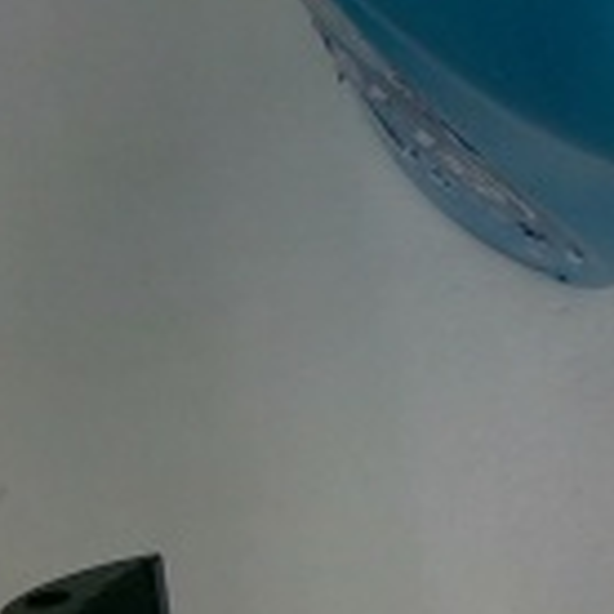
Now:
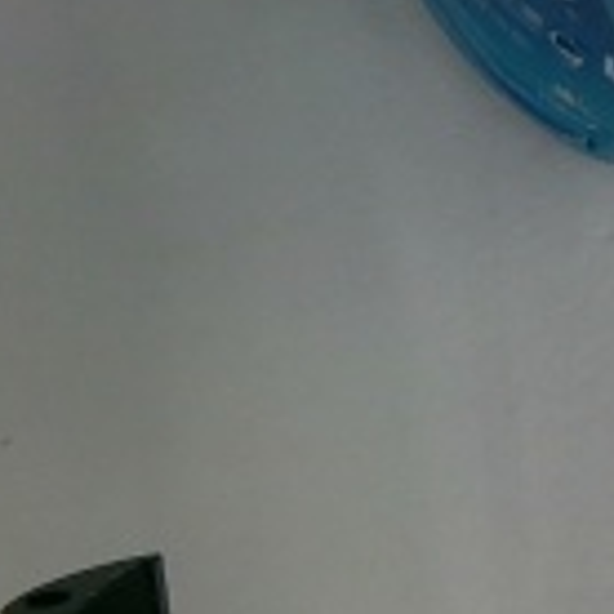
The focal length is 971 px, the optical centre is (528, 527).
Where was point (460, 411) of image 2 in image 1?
[425, 465]
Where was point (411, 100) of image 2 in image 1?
[383, 178]
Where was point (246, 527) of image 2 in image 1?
[226, 568]
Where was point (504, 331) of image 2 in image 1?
[467, 392]
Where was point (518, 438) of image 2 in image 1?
[478, 490]
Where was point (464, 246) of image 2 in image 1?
[431, 314]
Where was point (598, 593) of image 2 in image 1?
out of view
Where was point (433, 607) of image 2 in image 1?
out of view
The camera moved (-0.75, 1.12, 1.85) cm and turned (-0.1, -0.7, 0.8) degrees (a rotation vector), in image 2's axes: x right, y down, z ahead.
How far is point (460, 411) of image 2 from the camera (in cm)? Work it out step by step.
Same point in image 1: (425, 465)
Lens distortion: small
Corrected for the turn = (425, 465) rotated by (0.1, 0.7, -0.8) degrees = (436, 465)
Parallax in y = 465 - 411 = 54 px
Pixels from centre = 465 - 527 = -62 px
Depth = (focal length · move down - pixels from centre · move ahead) / parallax = (971 · 1.12 - (-62) · 1.85) / 54 = (1087.52 - (-114.7)) / 54 = 1202.22 / 54 = 22.3 cm
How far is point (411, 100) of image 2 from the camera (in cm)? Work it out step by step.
Same point in image 1: (383, 178)
Lens distortion: small
Corrected for the turn = (383, 178) rotated by (0.1, 0.7, -0.8) degrees = (390, 179)
Parallax in y = 179 - 100 = 79 px
Pixels from centre = 179 - 527 = -348 px
Depth = (focal length · move down - pixels from centre · move ahead) / parallax = (971 · 1.12 - (-348) · 1.85) / 79 = (1087.52 - (-643.8)) / 79 = 1731.32 / 79 = 21.9 cm
